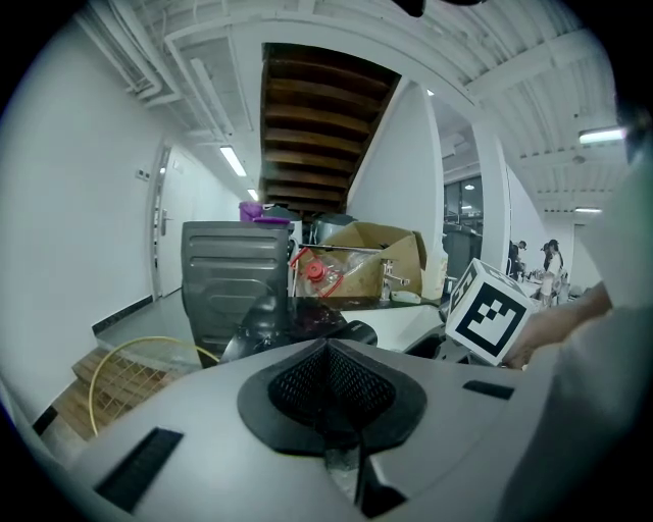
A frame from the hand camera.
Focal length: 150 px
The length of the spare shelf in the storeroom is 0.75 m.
Prompt: distance camera the spot at pixel (410, 301)
Response: Roughly 592 mm

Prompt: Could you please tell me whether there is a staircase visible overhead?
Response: Yes, there is.

Prompt: Estimate the real-world distance between the spot at pixel (271, 137) and the point near (357, 331).
Response: Roughly 2027 mm

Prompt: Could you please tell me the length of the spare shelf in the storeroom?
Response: The spare shelf in the storeroom is 0.75 m long.

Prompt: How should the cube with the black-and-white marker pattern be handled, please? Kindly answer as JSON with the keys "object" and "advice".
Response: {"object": "cube with black-and-white marker pattern", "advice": "Hold it gently by the edges and avoid covering or scratching the printed patterns."}

Prompt: Depth difference? the spot at pixel (271, 137) vs. the point near (357, 331).
Response: Roughly 1149 mm

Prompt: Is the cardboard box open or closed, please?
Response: Open.

